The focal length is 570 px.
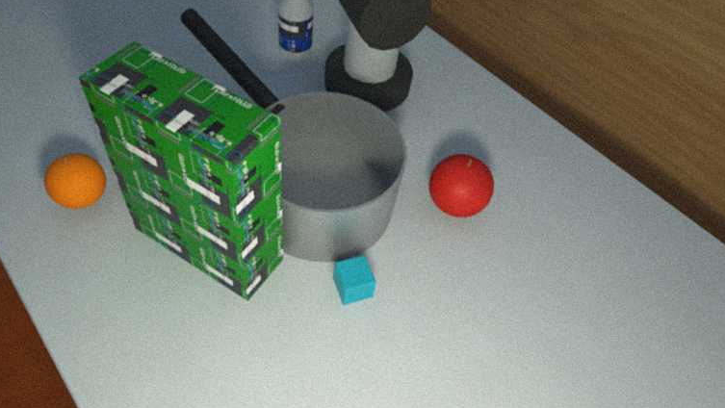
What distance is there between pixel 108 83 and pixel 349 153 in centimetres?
32.2

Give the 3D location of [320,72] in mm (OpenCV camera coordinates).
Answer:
(-60, -188, 803)

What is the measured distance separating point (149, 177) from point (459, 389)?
13.77 inches

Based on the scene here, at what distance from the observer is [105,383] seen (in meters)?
0.51

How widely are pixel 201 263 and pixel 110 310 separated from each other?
9.8 cm

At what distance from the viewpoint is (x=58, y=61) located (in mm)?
764

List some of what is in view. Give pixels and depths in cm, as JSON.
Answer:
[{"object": "pot", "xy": [323, 161], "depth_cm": 69.7}, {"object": "block", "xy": [353, 280], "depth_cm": 56.6}, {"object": "bottle", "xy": [296, 20], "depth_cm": 75.8}, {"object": "box", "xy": [193, 165], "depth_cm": 44.0}]

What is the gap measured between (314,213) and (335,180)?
14.7 cm

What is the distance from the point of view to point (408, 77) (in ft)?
2.50

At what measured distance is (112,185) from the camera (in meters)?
0.65

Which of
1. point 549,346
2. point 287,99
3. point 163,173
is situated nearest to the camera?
point 163,173

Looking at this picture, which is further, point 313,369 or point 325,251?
point 325,251

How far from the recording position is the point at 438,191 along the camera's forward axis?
2.079 ft

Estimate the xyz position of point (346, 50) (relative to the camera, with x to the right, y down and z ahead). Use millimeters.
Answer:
(-21, -203, 740)

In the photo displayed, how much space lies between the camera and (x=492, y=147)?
0.74m

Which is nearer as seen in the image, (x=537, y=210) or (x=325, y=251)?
(x=325, y=251)

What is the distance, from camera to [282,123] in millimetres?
648

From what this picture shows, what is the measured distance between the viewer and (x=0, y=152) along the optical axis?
2.164 ft
